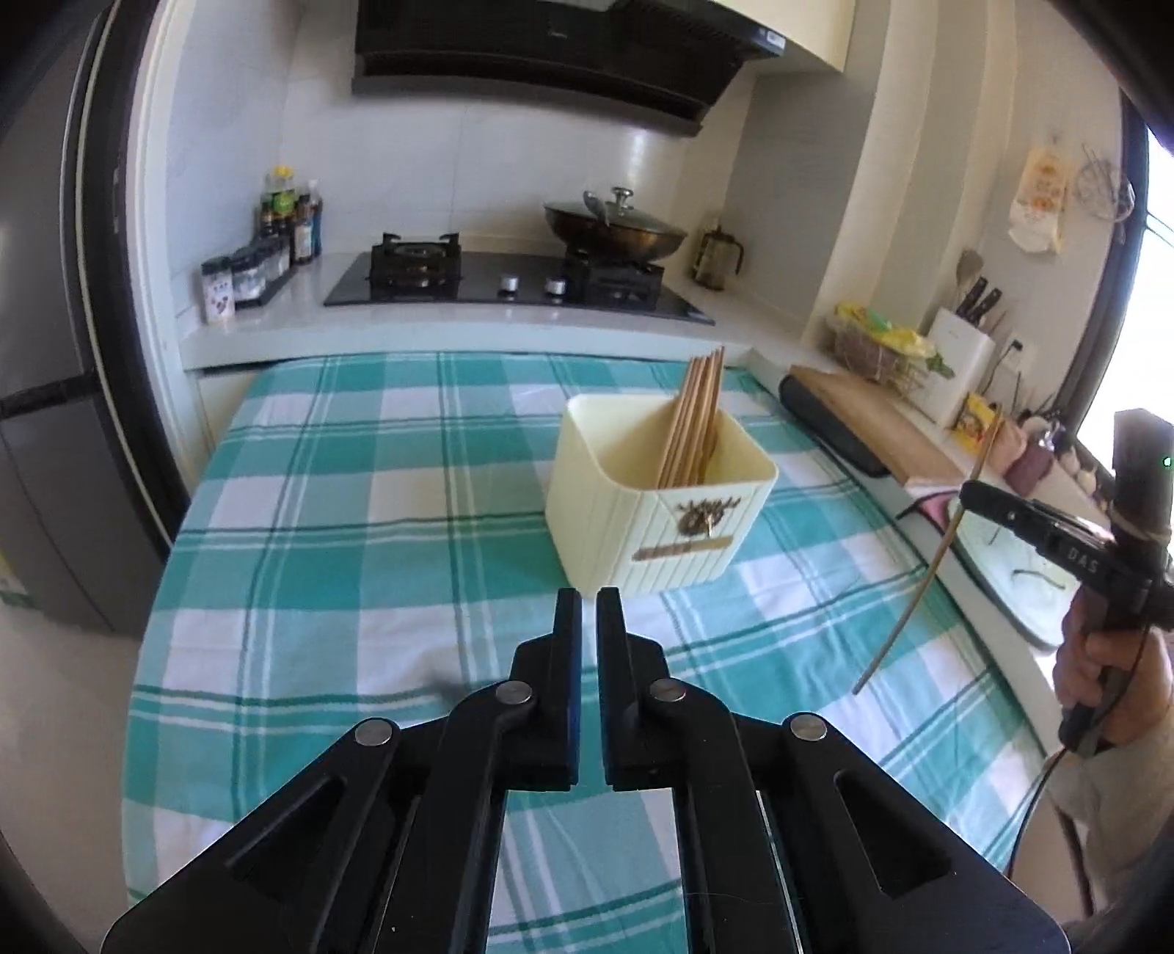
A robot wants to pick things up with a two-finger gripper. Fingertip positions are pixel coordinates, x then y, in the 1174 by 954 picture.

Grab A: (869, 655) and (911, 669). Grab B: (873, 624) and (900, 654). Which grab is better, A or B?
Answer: B

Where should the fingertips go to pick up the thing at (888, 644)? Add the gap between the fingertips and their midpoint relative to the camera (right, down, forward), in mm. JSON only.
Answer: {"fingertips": [[867, 636], [907, 647]], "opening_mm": 50, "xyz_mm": [260, 132, 306]}

